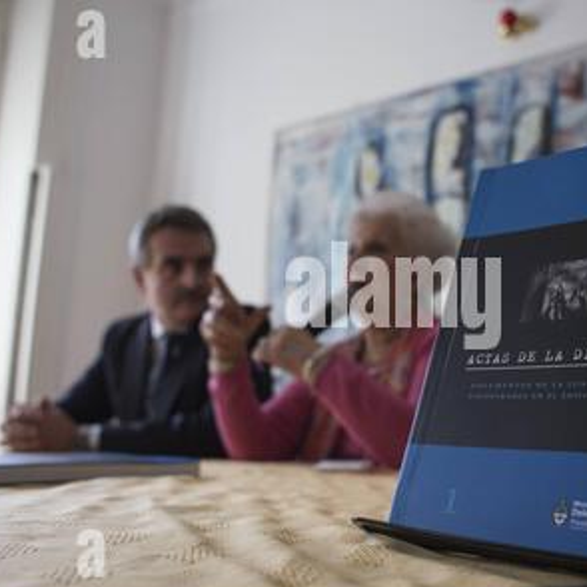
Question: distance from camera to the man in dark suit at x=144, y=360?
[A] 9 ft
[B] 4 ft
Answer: A

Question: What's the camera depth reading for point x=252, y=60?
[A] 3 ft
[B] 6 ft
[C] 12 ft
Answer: C

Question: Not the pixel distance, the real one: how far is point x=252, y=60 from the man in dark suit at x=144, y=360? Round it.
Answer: 4 ft.

